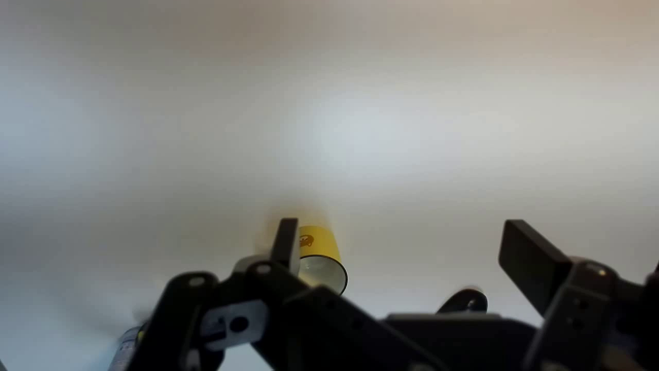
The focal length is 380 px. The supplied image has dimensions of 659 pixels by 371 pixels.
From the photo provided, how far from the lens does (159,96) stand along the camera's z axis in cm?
46.8

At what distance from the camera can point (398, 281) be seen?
667 millimetres

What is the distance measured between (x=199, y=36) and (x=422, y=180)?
360mm

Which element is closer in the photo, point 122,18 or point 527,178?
point 122,18

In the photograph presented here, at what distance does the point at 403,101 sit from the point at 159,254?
42.9cm

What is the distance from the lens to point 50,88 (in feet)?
1.471

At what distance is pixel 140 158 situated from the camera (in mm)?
504

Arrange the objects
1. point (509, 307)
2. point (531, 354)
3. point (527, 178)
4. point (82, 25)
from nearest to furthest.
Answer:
point (531, 354), point (82, 25), point (527, 178), point (509, 307)

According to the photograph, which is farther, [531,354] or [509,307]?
[509,307]

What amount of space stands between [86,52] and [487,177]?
1.838 feet

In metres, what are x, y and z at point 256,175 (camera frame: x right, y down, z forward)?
(-0.107, -0.016, 0.536)

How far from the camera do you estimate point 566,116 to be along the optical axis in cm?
54.8

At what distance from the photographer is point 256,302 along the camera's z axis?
0.361ft

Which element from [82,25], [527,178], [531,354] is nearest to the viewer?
[531,354]

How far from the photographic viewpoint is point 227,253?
595 millimetres

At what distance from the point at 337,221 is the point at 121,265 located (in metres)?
0.339

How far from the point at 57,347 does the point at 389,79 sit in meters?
0.702

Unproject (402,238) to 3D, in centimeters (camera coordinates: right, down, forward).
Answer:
(11.6, 8.4, 62.2)

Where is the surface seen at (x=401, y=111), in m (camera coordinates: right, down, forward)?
(0.095, -0.104, 0.514)

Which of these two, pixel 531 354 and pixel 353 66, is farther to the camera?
pixel 353 66

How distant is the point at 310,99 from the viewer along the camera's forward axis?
1.612ft

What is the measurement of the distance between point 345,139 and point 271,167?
11.2cm

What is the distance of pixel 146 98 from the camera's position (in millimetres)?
467
